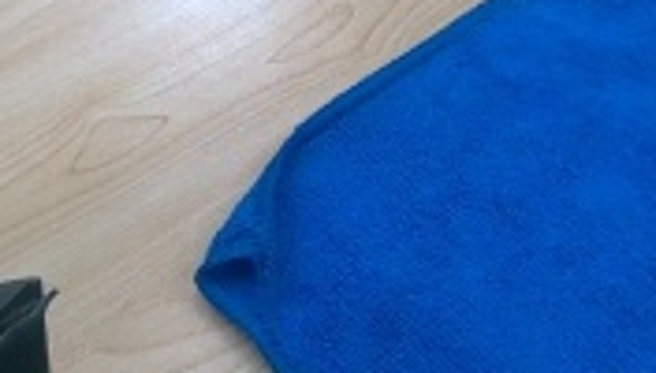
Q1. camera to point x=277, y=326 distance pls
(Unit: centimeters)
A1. 19.0 cm

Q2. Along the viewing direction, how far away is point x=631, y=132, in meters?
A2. 0.235 m

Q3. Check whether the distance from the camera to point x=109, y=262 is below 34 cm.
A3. yes

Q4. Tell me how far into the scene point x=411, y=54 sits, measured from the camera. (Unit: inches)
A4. 9.8 in

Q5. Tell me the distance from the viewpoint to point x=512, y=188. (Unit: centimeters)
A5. 22.1 cm

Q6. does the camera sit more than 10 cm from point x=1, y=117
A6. yes

